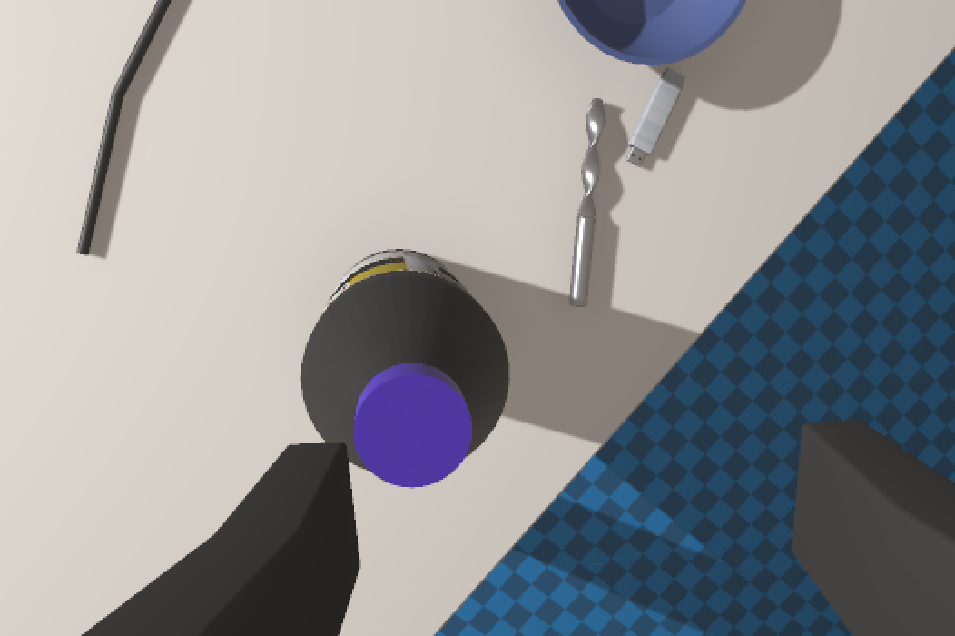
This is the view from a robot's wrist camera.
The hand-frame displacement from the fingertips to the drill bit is 3.3 centimetres right, 2.0 centimetres up and 25.3 centimetres forward.
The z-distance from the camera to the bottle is 17.7 centimetres.
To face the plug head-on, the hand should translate 6.5 centimetres right and 6.3 centimetres up.
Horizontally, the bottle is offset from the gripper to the left.
